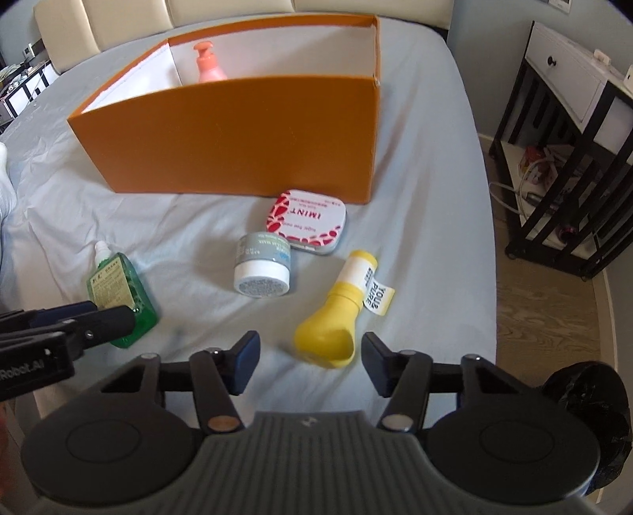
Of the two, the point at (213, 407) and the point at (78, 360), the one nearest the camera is the point at (213, 407).
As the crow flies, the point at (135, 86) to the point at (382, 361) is 40.2 cm.
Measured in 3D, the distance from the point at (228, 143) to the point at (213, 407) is 19.0 cm.
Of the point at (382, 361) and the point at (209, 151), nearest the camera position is the point at (382, 361).
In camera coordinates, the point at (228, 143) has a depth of 20.1 cm.
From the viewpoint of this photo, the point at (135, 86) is 27.5 cm away.
